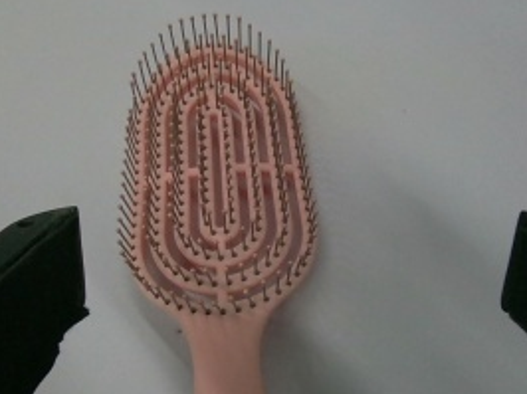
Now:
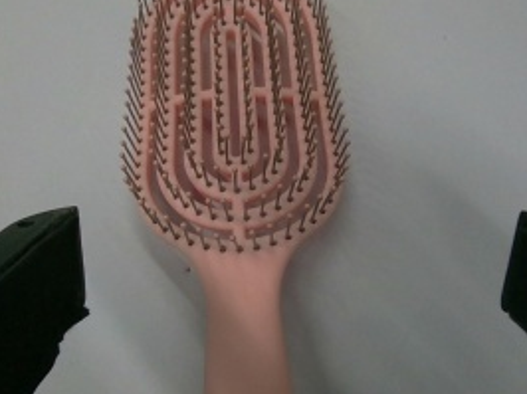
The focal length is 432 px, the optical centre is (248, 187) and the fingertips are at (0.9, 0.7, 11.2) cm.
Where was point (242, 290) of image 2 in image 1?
[225, 348]
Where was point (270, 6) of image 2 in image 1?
[248, 92]
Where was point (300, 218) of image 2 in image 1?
[276, 281]
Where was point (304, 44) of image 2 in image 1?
[278, 124]
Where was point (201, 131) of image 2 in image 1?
[188, 205]
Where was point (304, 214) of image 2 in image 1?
[280, 278]
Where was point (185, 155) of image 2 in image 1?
[174, 229]
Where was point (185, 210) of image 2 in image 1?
[174, 277]
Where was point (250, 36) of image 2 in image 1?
[231, 118]
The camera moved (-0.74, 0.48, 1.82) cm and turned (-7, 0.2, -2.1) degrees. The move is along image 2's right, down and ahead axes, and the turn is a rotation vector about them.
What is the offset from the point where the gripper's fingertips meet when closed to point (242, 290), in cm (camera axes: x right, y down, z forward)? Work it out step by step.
Same point in image 1: (225, 348)
Lens distortion: small
Corrected for the turn = (225, 348) rotated by (7, -0.2, 2.1) degrees = (220, 289)
Parallax in x = 220 - 242 = -22 px
Pixels from centre = 220 - 248 = -28 px
Depth = (focal length × move right - pixels from centre × move ahead) / parallax = (432 × (-0.74) - (-28) × 1.82) / (-22) = (-319.68 - (-50.96)) / (-22) = -268.72 / (-22) = 12.2 cm
Right of the camera = (x - centre x) × depth / focal length = (242 - 248) × 12.2 / 432 = -0.2 cm
Down from the camera = (y - centre y) × depth / focal length = (290 - 187) × 12.2 / 432 = 2.9 cm
From the fingertips = (right, down, depth) - fingertips = (-0.2, 2.9, 12.2) - (0.9, 0.7, 11.2) = (-1.1, 2.2, 1.0) cm
Between the fingers? no
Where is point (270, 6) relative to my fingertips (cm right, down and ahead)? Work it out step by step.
Same point in image 1: (248, 92)
Lens distortion: small
Corrected for the turn = (248, 92) rotated by (7, -0.2, 2.1) degrees = (251, 35)
Parallax in y = 35 - 6 = 29 px
Pixels from centre = 35 - 187 = -152 px
Depth = (focal length × move down - pixels from centre × move ahead) / parallax = (432 × 0.48 - (-152) × 1.82) / 29 = (207.36 - (-276.64)) / 29 = 484 / 29 = 16.7 cm
Right of the camera = (x - centre x) × depth / focal length = (270 - 248) × 16.7 / 432 = 0.9 cm
Down from the camera = (y - centre y) × depth / focal length = (6 - 187) × 16.7 / 432 = -7.0 cm
From the fingertips = (right, down, depth) - fingertips = (0.9, -7.0, 16.7) - (0.9, 0.7, 11.2) = (0.0, -7.7, 5.5) cm
Between the fingers? no
